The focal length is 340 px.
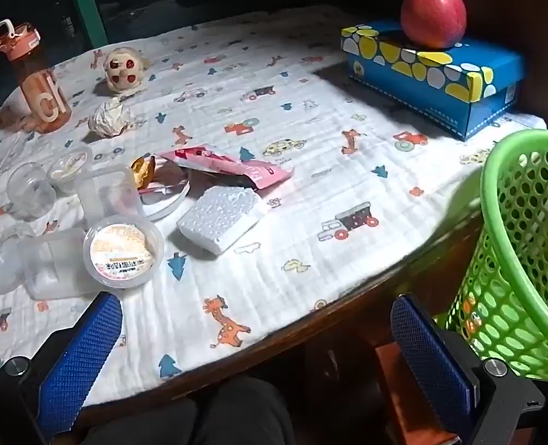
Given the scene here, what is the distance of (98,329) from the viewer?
90 mm

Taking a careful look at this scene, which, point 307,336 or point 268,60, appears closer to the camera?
point 307,336

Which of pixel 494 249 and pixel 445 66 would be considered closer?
pixel 494 249

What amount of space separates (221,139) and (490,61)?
1.143ft

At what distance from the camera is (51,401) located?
0.193 feet

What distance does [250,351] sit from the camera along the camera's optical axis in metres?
0.231

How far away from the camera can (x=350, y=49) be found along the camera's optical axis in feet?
1.386

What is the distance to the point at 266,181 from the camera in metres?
0.306

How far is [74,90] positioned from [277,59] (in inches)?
18.67

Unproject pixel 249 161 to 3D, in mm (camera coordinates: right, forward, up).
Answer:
(-26, 350, 64)

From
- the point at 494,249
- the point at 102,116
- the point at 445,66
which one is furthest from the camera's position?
the point at 102,116

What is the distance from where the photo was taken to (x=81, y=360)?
3.04 inches

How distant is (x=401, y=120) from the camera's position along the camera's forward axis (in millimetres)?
383

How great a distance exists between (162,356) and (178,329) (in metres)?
0.026

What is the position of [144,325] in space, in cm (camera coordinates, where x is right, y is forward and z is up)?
(-10.1, 24.1, -8.3)

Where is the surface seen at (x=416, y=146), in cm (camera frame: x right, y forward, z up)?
(16.0, 34.3, 8.3)

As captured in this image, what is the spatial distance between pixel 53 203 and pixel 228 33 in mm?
588

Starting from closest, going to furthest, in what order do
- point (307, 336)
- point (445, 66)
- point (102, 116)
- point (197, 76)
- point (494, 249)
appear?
point (494, 249) < point (307, 336) < point (445, 66) < point (102, 116) < point (197, 76)

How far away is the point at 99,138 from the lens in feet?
1.503

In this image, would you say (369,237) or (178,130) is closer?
(369,237)

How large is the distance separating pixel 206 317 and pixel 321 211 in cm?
13.7

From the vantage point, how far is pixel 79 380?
74mm

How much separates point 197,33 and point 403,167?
0.652m
